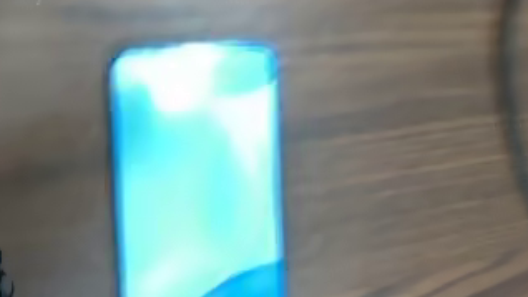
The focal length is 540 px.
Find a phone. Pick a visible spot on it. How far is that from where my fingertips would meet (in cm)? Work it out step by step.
Where the fingertips would meet: pixel (260, 282), depth ~ 9.5 cm
Phone: pixel (200, 209), depth ~ 24.3 cm
Ahead = object depth - fingertip depth = 24.3 - 9.5 = 14.8 cm
Right of the fingertips ~ -2.9 cm
Down from the fingertips ~ 1.9 cm
Total distance = sqrt(ahead**2 + right**2 + down**2) = sqrt(14.8**2 + (-2.9)**2 + 1.9**2) = 15.2 cm
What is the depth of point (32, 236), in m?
0.233
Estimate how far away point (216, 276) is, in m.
0.245
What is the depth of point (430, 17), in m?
0.283
